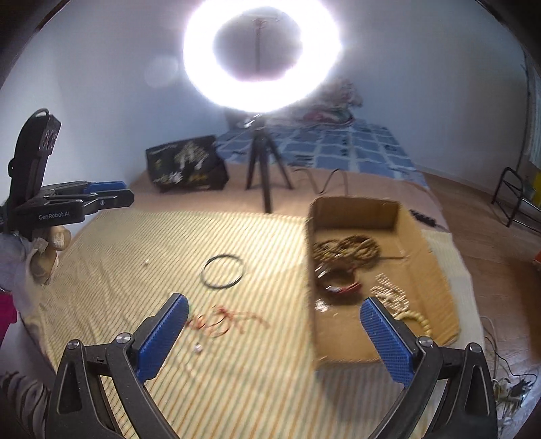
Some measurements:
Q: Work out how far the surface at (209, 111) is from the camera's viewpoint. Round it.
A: Approximately 0.97 metres
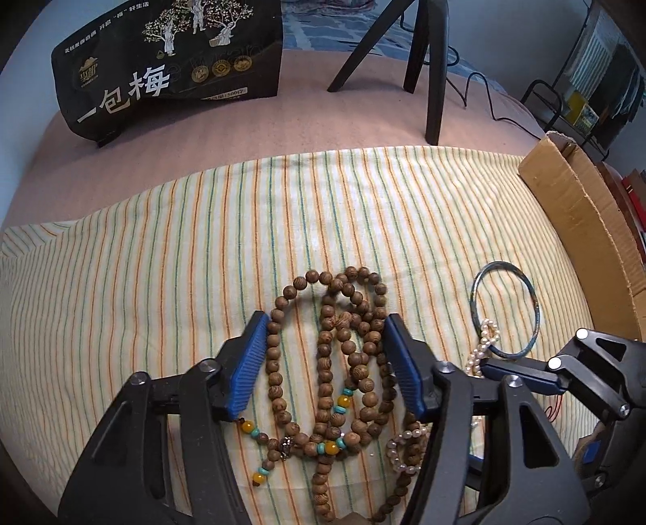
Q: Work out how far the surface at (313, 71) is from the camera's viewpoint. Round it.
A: Approximately 0.26 metres
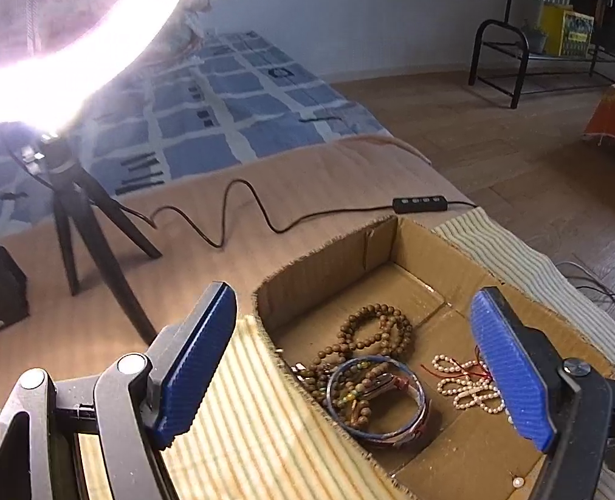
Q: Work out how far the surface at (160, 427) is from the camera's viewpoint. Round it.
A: Approximately 0.07 metres
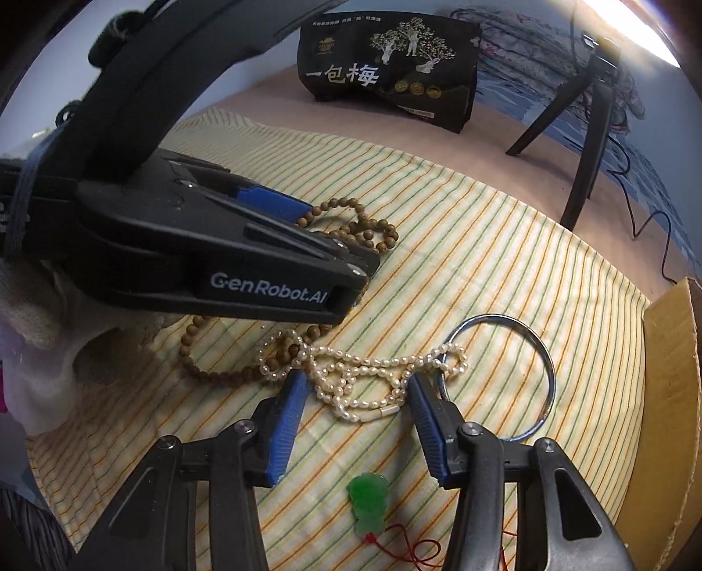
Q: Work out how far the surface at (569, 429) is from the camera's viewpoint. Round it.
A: Approximately 0.10 metres
